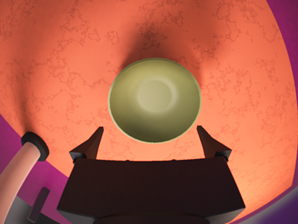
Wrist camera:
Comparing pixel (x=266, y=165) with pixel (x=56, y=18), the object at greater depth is pixel (x=266, y=165).
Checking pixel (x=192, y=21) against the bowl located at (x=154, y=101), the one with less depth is pixel (x=192, y=21).
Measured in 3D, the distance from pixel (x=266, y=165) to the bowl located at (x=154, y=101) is 0.424 m.
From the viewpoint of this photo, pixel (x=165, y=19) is 0.186 m away.
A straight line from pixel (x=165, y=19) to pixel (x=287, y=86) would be 0.302 m long.
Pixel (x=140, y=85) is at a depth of 0.232 m.
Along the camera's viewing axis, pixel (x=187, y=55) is 0.212 m out.
